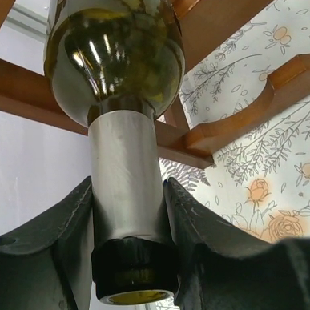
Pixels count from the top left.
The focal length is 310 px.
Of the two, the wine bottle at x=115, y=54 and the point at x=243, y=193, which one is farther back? The point at x=243, y=193 is deeper.
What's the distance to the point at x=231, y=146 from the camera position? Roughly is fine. Depth: 31 cm.
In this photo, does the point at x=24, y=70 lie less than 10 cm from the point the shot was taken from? no
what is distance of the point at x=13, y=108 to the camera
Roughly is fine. 19 cm.
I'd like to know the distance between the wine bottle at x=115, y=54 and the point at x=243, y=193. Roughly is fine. approx 20 cm
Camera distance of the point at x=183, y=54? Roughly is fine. Its depth is about 16 cm.
